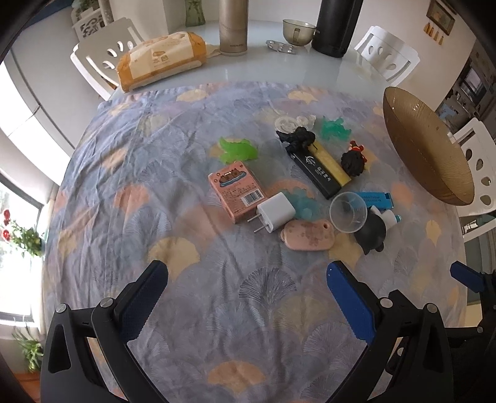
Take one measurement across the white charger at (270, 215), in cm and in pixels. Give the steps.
Real span ≈ 2.8 cm
Opposite edges: (262, 202), (278, 227)
Span in pixels = √((278 − 262)² + (227 − 202)²) = 30 px
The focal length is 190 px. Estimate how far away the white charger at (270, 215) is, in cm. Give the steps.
Depth = focal length × real span / span in pixels = 190 × 2.8 / 30 = 17.7 cm
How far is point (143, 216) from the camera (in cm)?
19.4
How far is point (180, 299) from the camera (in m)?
0.164
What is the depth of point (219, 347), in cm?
14.7
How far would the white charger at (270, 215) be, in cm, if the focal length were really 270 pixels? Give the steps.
Depth = focal length × real span / span in pixels = 270 × 2.8 / 30 = 25.2 cm
